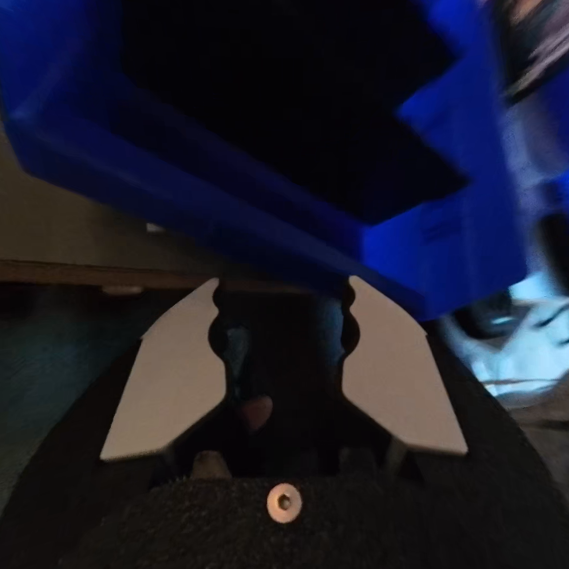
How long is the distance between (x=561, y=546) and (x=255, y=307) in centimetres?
39.6

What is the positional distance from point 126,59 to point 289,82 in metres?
0.080

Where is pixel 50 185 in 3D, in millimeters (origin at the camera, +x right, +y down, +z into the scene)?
(-107, -45, 137)

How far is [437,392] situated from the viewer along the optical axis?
2.81 inches

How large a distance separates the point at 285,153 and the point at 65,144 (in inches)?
4.68

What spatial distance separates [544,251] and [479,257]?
1.454 ft

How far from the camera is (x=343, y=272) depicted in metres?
0.146

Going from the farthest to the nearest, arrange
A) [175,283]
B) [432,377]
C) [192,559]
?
1. [175,283]
2. [432,377]
3. [192,559]

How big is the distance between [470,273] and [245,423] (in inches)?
9.19

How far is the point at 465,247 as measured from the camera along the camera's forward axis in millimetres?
173

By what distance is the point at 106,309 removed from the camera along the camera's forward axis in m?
0.740

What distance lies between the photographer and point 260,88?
0.492ft

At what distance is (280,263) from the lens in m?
0.143

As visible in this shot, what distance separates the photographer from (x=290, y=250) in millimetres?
131

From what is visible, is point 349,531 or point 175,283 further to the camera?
point 175,283

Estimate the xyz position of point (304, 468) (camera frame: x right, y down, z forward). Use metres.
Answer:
(0.017, 0.149, 0.230)

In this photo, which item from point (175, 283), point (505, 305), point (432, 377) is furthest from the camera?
point (505, 305)

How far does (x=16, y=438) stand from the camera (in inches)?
22.89

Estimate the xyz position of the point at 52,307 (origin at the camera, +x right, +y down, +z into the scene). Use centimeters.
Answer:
(-54.1, 5.5, 68.4)

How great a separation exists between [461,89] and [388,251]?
12.2 centimetres

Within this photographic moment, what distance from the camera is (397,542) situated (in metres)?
0.043

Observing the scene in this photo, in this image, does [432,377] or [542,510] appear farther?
[432,377]
